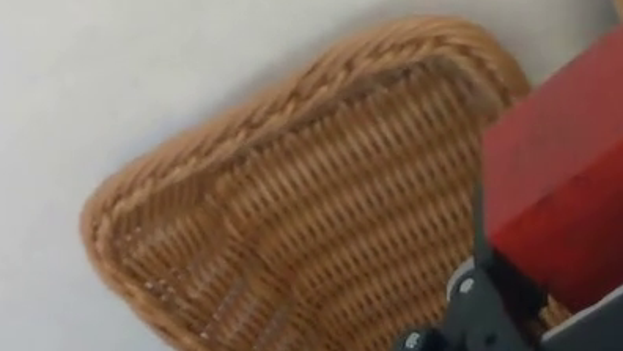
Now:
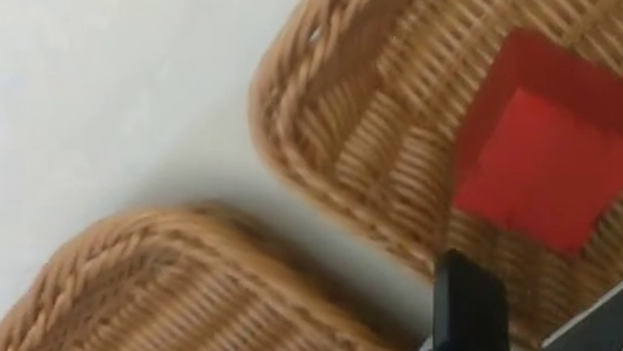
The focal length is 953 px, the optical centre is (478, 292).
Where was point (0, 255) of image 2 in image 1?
[204, 37]
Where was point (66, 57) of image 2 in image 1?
out of view
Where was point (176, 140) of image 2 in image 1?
out of view
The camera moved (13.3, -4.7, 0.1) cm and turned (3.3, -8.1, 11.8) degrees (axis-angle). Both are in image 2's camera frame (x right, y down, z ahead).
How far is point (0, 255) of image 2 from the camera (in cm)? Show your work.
Same point in image 1: (204, 37)
Lens distortion: too large to triangulate
Estimated depth ≈ 41.7 cm
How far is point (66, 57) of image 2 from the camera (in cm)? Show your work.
Same point in image 1: out of view, so can't triangulate
Estimated depth ≈ 36.3 cm
